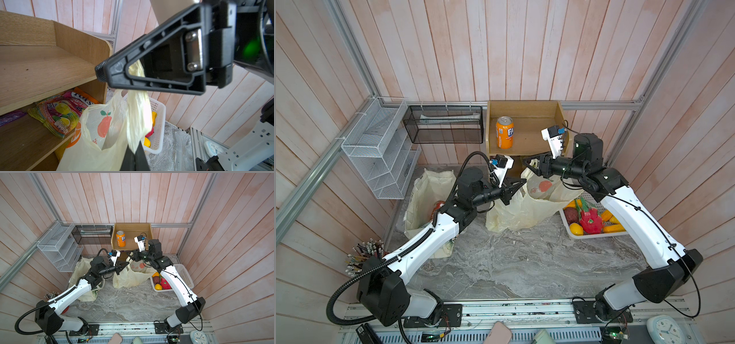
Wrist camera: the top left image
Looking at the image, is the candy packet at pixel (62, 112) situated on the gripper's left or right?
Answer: left
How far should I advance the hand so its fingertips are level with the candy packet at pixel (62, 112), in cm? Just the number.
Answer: 15.8
